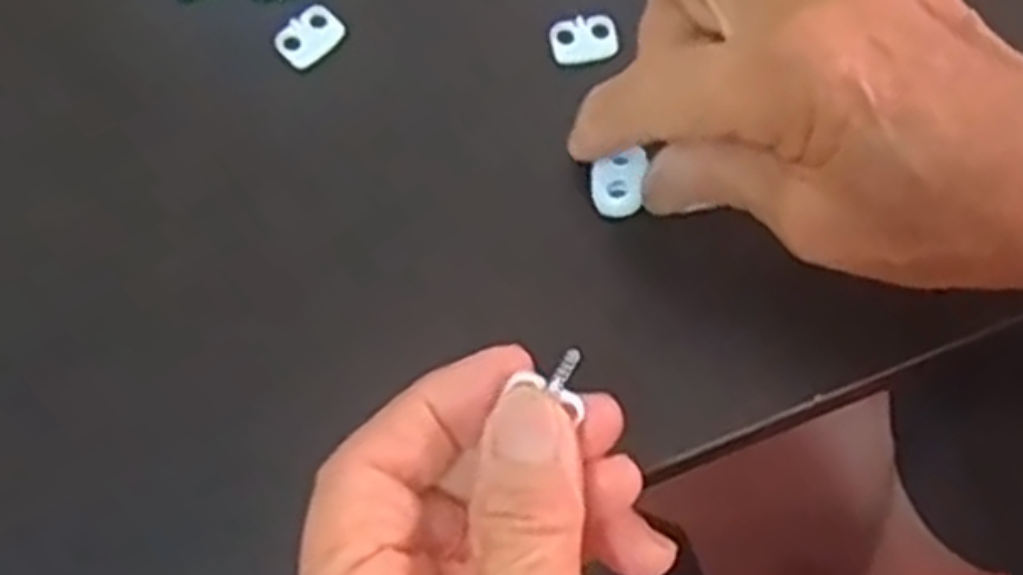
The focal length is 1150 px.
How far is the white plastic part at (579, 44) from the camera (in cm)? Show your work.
Edge pixels: (548, 40), (620, 40)
Real span: about 2.1 cm
Span in the image = 620 - 548 = 72 px
Depth = focal length * real span / span in the image = 1150 * 2.1 / 72 = 33.5 cm
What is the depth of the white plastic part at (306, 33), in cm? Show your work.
Edge pixels: (285, 61), (333, 13)
Real span: about 1.9 cm
Span in the image = sqrt((333 - 285)^2 + (61 - 13)^2) = 68 px
Depth = focal length * real span / span in the image = 1150 * 1.9 / 68 = 32.1 cm
